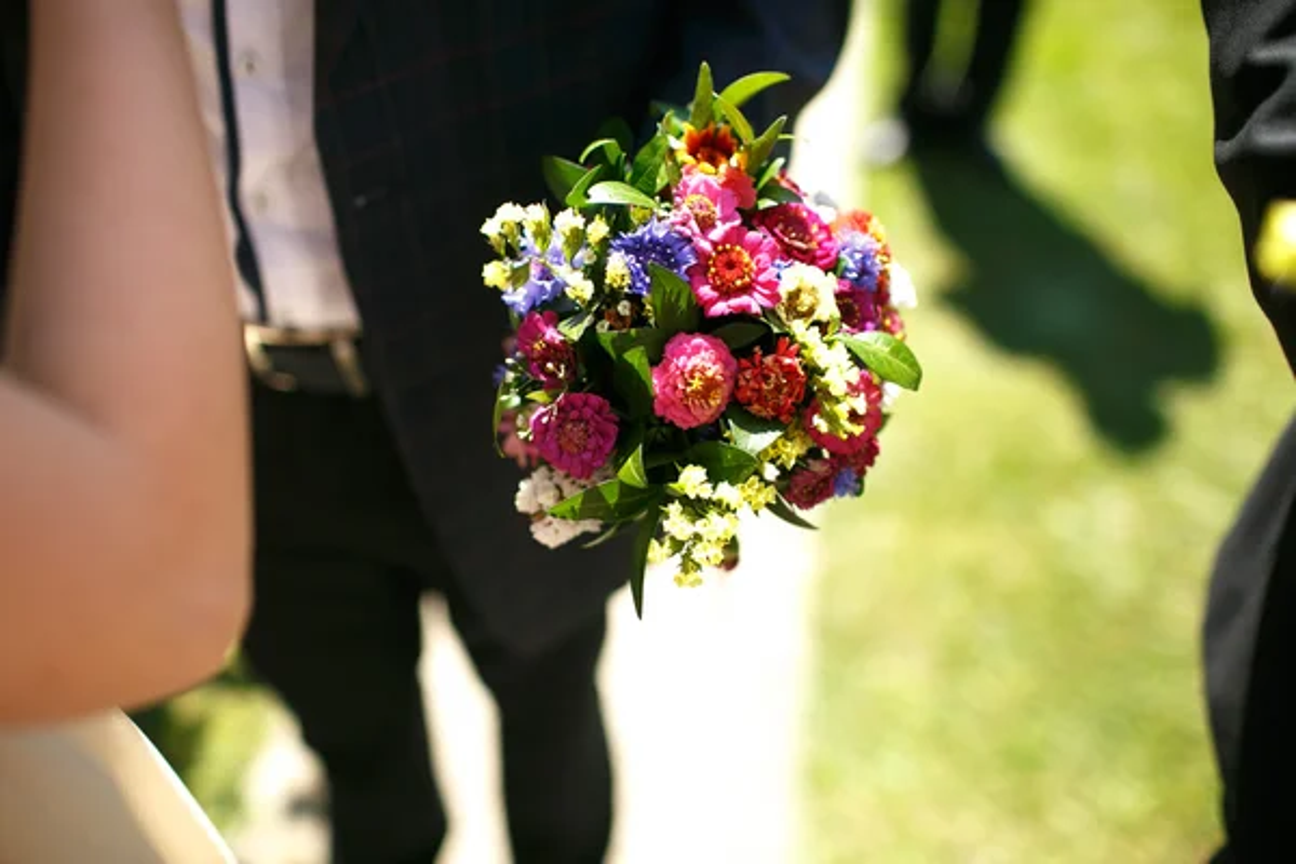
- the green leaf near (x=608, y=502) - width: 0.7 inches
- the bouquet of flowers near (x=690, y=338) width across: 8.5 inches
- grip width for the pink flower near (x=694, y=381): 1.7 inches
